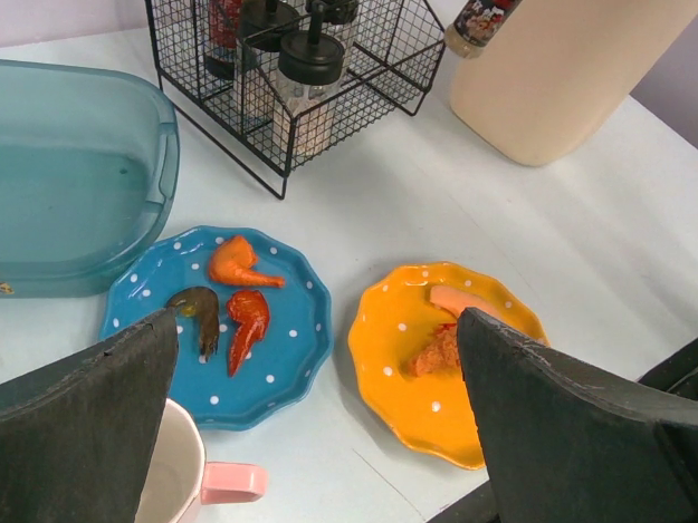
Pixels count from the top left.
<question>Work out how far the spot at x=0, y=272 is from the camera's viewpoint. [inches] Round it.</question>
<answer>About 14 in.</answer>
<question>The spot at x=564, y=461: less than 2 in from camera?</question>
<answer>No</answer>
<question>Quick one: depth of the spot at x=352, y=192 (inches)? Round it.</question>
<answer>It's 22 in away.</answer>
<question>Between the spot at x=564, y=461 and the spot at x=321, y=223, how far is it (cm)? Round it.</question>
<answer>Roughly 45 cm.</answer>
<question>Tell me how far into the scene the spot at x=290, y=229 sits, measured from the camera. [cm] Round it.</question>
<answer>Approximately 51 cm.</answer>
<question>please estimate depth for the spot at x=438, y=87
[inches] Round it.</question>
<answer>The depth is 28 in.</answer>
